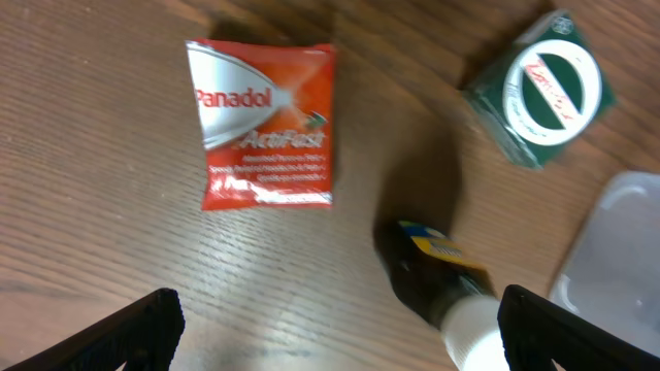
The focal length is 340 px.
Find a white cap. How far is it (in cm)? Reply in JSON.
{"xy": [470, 328], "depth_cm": 12.2}
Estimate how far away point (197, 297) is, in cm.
22.2
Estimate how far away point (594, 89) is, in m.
0.191
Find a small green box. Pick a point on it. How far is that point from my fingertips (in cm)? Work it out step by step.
Where the fingertips would meet: pixel (329, 304), depth ≈ 9.5 cm
Small green box: pixel (539, 94), depth ≈ 18.9 cm
Ahead = object depth - fingertip depth = 18.9 - 9.5 = 9.4 cm
Right of the fingertips ≈ 11.9 cm
Down from the fingertips ≈ -8.6 cm
Total distance = √(ahead² + right² + down²) = √(9.4² + 11.9² + (-8.6)²) = 17.4 cm
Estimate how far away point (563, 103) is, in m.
0.190
